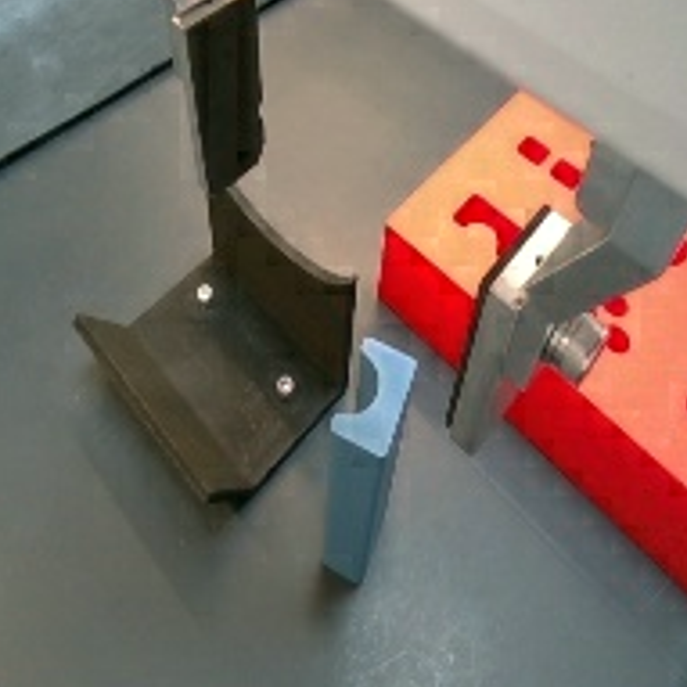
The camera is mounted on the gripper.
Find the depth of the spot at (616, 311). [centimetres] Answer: 32.6cm
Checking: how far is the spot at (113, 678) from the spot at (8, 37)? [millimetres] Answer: 366mm
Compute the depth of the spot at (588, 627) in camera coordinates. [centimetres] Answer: 28.4cm
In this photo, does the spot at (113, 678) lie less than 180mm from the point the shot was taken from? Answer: No
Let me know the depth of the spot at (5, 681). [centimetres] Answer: 25.1cm
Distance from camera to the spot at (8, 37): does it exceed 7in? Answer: Yes
